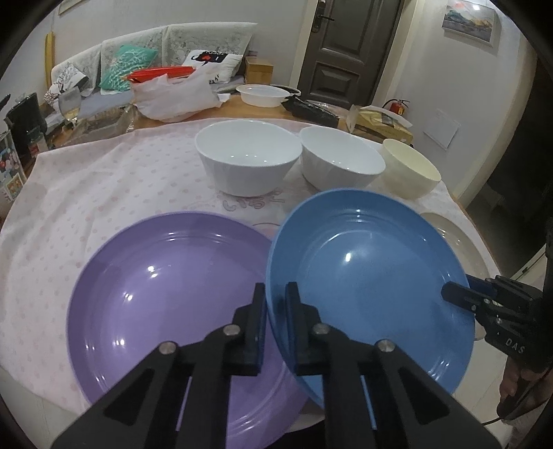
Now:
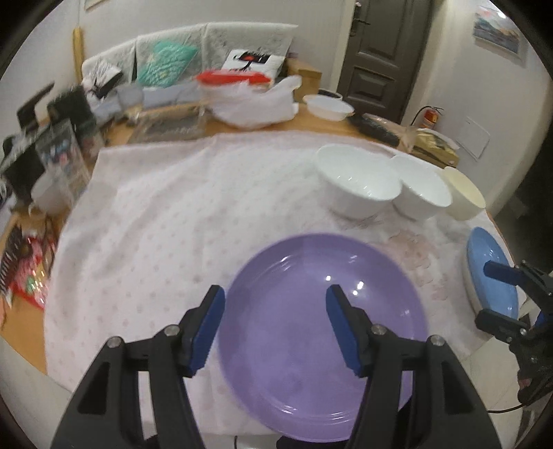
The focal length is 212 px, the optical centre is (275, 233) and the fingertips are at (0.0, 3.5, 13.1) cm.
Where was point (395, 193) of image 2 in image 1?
[289, 158]
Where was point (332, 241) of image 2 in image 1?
[194, 219]
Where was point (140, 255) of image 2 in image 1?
[49, 245]
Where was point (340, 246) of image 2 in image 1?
[205, 224]
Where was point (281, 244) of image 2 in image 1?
[138, 226]
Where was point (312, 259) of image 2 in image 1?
[174, 241]
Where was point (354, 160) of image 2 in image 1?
[246, 133]
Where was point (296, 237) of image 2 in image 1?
[154, 217]
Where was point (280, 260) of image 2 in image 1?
[139, 242]
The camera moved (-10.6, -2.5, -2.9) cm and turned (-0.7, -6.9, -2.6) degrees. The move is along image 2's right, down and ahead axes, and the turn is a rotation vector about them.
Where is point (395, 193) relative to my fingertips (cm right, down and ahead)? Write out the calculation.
Same point in image 1: (289, 158)
Lens distortion: too large to triangulate
Depth ≈ 23.1 cm
Right of the camera ≈ 15.0 cm
Down from the camera ≈ -5.1 cm
From the fingertips = (right, down, depth) − fingertips = (15.0, -5.1, 23.1) − (0.0, 3.5, 13.1) = (15.0, -8.6, 10.0) cm
Is that point where the fingertips would close? no
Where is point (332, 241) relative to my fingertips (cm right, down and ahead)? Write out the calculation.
Same point in image 1: (194, 219)
Lens distortion: small
Corrected for the turn = (194, 219) rotated by (0.7, 6.9, 2.6) degrees = (223, 214)
Parallax in x = 223 − 332 = -109 px
Pixels from centre = 223 − 275 = -52 px
Depth = (focal length × move right − pixels from centre × move ahead) / parallax = (212 × (-10.6) − (-52) × (-2.9)) / (-109) = (-2247.2 − 150.8) / (-109) = -2398 / (-109) = 22.0 cm
Right of the camera = (x − centre x) × depth / focal length = (332 − 275) × 22.0 / 212 = 5.9 cm
Down from the camera = (y − centre y) × depth / focal length = (241 − 233) × 22.0 / 212 = 0.8 cm
From the fingertips = (right, down, depth) − fingertips = (5.9, 0.8, 22.0) − (0.0, 3.5, 13.1) = (5.9, -2.7, 8.9) cm
Is that point where the fingertips would close? no
